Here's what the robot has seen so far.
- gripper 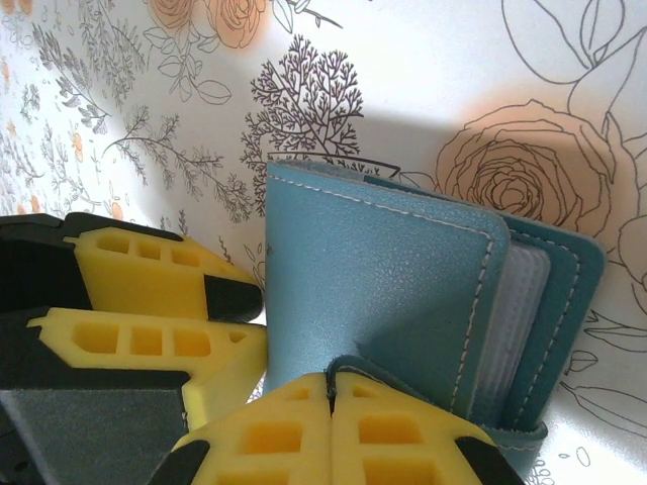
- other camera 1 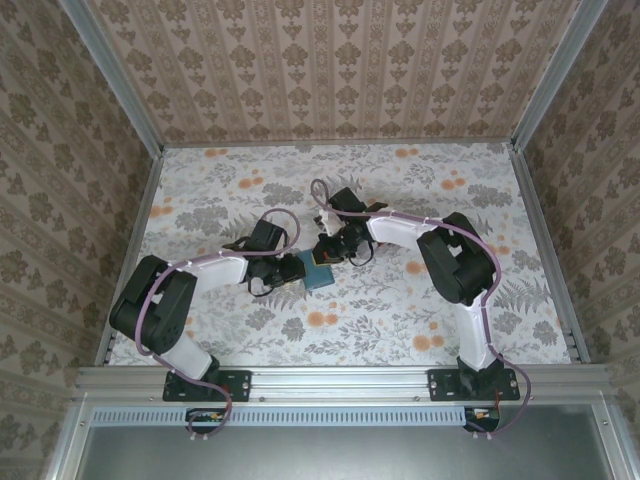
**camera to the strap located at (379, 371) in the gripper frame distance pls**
0.091 m

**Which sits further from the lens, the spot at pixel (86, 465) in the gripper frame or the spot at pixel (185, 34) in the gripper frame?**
the spot at pixel (185, 34) in the gripper frame

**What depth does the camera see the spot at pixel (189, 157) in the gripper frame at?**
0.163 m

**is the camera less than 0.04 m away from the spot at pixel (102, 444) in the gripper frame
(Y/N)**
N

